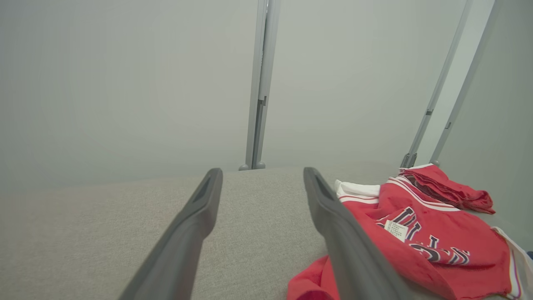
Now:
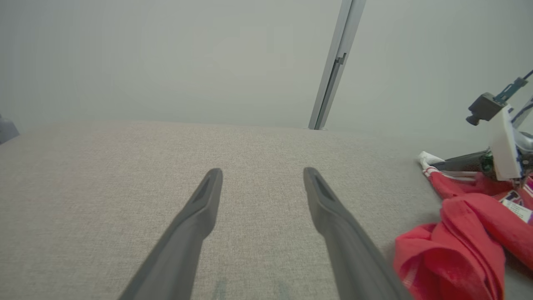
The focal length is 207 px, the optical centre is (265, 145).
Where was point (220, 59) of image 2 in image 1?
[142, 113]
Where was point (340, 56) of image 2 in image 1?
[262, 98]
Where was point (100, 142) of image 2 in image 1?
out of view
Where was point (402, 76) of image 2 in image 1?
[319, 110]
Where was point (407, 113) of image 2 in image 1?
[330, 139]
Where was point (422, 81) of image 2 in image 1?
[336, 111]
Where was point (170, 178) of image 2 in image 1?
[67, 262]
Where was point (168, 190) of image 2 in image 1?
[64, 277]
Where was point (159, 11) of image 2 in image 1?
[70, 73]
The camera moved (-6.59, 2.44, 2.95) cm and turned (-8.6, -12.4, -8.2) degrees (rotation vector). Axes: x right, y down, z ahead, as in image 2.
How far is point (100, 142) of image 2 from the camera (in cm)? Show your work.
Same point in image 1: out of view, so can't triangulate
Depth ≈ 30.1 cm
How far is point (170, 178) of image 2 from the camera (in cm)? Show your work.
Same point in image 1: (67, 262)
Lens distortion: too large to triangulate
Depth ≈ 24.4 cm
